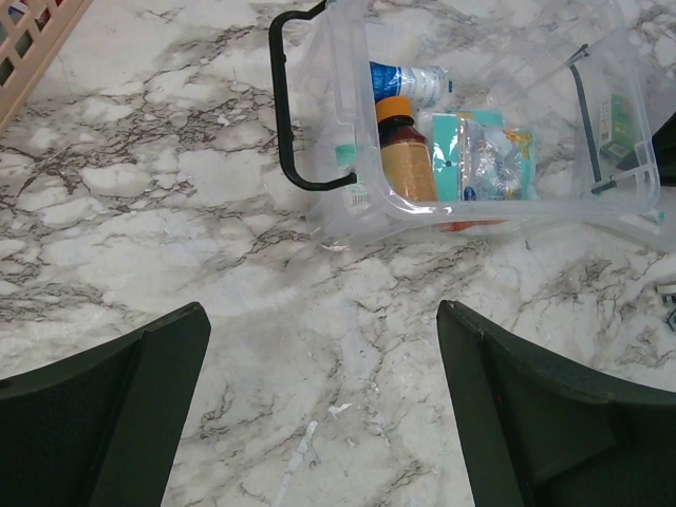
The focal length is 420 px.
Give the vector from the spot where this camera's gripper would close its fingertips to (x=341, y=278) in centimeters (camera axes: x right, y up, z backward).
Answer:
(0.7, 0.4, -16.2)

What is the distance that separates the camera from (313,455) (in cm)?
28.3

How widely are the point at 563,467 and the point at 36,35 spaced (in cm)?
32.5

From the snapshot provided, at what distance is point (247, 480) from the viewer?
26.5 centimetres

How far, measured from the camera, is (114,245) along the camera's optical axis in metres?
0.260

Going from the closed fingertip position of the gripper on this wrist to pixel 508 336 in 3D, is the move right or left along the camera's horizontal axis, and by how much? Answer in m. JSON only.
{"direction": "right", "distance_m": 0.051}

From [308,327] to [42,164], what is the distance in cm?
19.9

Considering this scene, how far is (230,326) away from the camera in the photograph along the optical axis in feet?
0.910

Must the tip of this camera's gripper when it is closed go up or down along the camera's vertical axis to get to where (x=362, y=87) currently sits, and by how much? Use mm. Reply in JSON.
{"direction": "up", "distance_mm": 102}

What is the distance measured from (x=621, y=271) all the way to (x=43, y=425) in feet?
1.612

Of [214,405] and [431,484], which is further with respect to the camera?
[431,484]

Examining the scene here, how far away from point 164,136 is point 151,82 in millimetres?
40

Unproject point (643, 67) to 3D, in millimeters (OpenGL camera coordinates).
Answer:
(367, 233, -498)

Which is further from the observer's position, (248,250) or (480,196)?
(480,196)

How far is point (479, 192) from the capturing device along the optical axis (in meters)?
0.325

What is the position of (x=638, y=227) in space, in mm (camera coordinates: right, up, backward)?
(322, 34, -444)

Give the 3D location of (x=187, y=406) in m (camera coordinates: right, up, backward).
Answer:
(-0.048, -0.046, -0.129)

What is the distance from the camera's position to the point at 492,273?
364 millimetres

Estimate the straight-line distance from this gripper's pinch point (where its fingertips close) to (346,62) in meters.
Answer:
0.130

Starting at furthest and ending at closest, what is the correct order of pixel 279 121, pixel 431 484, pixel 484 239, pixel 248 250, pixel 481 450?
pixel 484 239, pixel 431 484, pixel 248 250, pixel 279 121, pixel 481 450

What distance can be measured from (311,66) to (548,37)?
28.7cm

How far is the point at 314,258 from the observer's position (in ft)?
1.005

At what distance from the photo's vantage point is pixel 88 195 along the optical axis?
25.9 centimetres

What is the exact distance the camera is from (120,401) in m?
0.090

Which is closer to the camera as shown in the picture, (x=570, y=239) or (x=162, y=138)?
(x=162, y=138)

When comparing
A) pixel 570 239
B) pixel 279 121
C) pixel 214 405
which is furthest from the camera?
pixel 570 239

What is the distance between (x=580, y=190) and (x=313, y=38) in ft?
0.990
